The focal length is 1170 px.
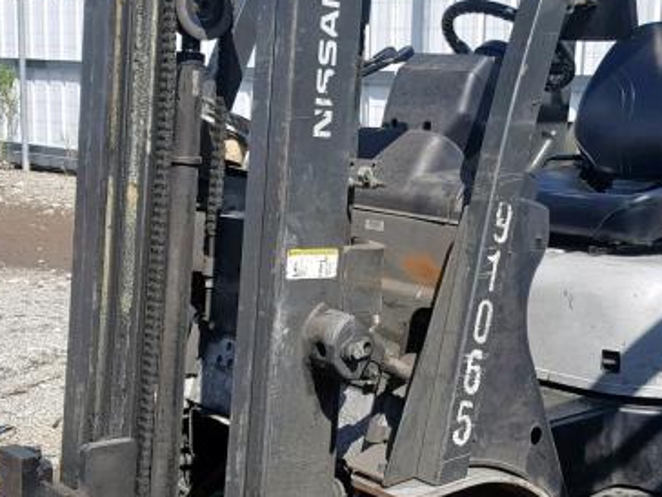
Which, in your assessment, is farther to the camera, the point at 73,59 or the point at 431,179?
the point at 73,59

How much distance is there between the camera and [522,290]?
9.73 ft

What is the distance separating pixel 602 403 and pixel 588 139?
1333 mm

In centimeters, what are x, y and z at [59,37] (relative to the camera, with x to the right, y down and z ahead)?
(-376, -292, 1621)

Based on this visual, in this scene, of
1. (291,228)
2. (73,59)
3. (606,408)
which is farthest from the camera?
(73,59)

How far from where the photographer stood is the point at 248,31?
3762mm

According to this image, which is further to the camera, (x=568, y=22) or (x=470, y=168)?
(x=568, y=22)

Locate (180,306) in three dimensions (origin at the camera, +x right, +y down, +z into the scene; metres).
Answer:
(-0.39, 0.15, 3.03)

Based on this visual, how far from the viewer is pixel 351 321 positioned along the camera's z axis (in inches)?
105

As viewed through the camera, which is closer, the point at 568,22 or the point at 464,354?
the point at 464,354

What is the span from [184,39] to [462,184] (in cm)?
84

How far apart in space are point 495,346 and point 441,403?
22cm

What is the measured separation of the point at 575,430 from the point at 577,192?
3.62ft

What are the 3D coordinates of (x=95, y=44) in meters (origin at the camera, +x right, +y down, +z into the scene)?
(-0.60, -0.52, 2.98)

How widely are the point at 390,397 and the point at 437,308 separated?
11.8 inches

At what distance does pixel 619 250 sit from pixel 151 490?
1.93 meters

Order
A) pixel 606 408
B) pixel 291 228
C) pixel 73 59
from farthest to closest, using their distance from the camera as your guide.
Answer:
pixel 73 59 → pixel 606 408 → pixel 291 228

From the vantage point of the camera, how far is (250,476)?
2.71m

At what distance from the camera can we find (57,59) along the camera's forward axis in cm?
1622

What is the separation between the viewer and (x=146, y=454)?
310cm

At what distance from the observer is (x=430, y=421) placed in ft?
9.26

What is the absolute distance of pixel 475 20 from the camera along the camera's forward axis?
38.0ft

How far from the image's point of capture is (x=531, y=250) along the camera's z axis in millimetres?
2970
